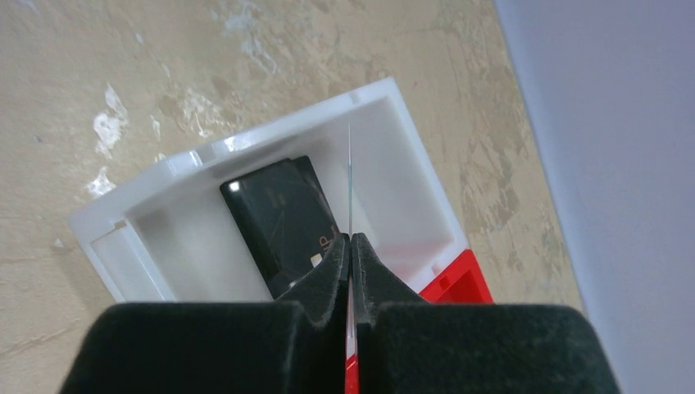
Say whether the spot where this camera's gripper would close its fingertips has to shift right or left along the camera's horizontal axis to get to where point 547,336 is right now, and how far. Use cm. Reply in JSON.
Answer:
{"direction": "right", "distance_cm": 1.9}

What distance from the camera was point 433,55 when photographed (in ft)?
1.203

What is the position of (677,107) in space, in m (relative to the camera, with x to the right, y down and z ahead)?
(0.340, -0.100, 0.370)

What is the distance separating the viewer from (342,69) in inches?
11.71

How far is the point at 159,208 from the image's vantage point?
8.12 inches

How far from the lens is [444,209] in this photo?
22.6 centimetres

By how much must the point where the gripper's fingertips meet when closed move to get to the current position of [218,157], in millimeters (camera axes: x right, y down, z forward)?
(-57, -35, 4)

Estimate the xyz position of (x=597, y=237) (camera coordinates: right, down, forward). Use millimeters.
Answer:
(319, 45, 461)

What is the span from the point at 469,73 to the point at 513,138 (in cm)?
9.7

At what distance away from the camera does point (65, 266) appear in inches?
7.06

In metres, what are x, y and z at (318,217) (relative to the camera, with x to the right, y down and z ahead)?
(-0.026, 0.010, 0.258)

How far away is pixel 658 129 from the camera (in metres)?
0.385

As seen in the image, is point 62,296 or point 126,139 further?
point 126,139

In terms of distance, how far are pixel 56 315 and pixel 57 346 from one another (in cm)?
1.5

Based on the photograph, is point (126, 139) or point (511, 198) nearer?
point (126, 139)

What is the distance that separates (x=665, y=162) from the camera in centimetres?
38.8

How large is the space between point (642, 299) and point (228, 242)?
498mm

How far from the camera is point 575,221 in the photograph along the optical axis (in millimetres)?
471

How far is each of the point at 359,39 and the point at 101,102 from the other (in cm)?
20.5

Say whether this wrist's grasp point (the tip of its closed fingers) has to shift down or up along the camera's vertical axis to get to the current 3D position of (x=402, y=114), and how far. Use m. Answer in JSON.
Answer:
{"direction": "up", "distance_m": 0.069}

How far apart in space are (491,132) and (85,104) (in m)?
0.369

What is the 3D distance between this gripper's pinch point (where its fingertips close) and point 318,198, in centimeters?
11.5

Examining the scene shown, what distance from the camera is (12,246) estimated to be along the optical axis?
170mm

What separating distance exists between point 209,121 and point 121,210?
0.096m

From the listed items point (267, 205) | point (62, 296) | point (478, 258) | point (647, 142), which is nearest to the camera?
point (62, 296)

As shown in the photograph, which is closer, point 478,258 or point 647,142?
point 478,258

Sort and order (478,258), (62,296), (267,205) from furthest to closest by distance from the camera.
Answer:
1. (478,258)
2. (267,205)
3. (62,296)
